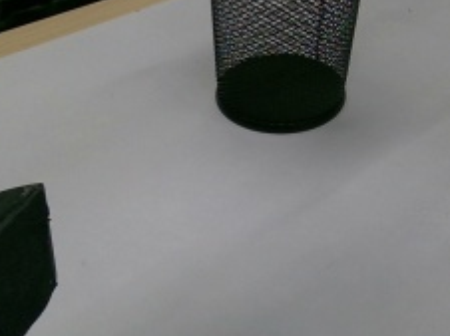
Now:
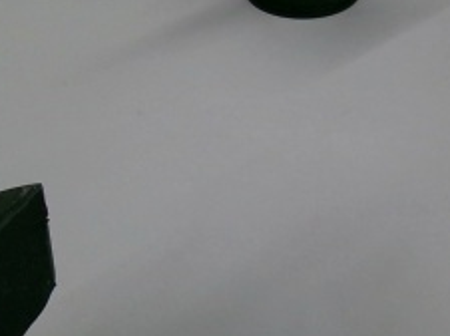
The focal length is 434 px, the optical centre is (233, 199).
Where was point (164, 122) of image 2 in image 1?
[115, 276]
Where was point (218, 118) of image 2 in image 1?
[179, 271]
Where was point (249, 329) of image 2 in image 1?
out of view
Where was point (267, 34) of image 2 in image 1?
[242, 154]
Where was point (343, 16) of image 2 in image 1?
[326, 131]
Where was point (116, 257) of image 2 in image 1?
out of view
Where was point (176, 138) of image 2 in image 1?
[127, 300]
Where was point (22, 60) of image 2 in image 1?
out of view
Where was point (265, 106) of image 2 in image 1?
[237, 254]
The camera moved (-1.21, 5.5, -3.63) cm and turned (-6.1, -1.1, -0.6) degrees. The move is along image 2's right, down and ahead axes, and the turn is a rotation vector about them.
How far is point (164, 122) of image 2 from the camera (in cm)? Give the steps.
Match in image 1: (115, 276)
Lens distortion: small
Corrected for the turn = (115, 276) rotated by (6.1, 1.1, 0.6) degrees = (125, 228)
Disparity in y = 228 - 122 = 106 px
Pixels from centre = 228 - 199 = 29 px
Depth = (focal length · move down - pixels from centre · move ahead) / disparity = (434 · 5.5 - 29 · (-3.63)) / 106 = (2387 - (-105.27)) / 106 = 2492.27 / 106 = 23.5 cm
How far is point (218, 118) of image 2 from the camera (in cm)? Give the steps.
Match in image 1: (179, 271)
Lens distortion: small
Corrected for the turn = (179, 271) rotated by (6.1, 1.1, 0.6) degrees = (188, 224)
Disparity in y = 224 - 118 = 106 px
Pixels from centre = 224 - 199 = 25 px
Depth = (focal length · move down - pixels from centre · move ahead) / disparity = (434 · 5.5 - 25 · (-3.63)) / 106 = (2387 - (-90.75)) / 106 = 2477.75 / 106 = 23.4 cm
